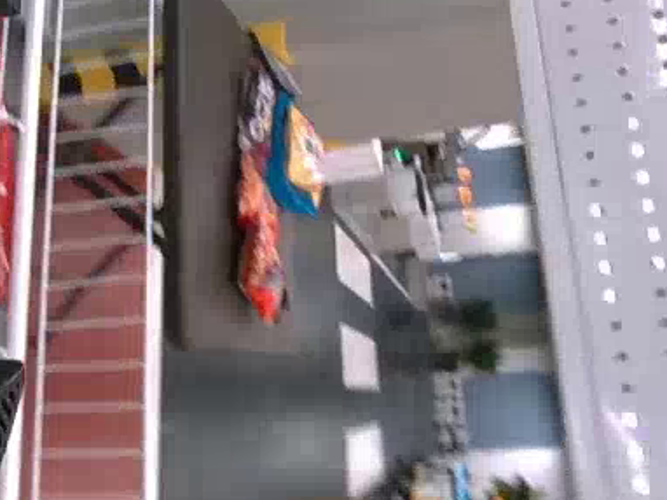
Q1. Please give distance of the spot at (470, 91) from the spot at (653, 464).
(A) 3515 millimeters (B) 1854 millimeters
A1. B

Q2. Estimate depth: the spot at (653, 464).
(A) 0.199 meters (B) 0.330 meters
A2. B

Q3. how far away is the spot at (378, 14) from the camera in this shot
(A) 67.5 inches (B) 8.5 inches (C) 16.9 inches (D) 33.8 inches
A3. A

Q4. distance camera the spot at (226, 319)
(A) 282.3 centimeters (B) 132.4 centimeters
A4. B

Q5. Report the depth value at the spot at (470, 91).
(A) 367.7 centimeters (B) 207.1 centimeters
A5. B

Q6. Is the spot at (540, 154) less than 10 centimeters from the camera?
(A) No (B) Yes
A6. A

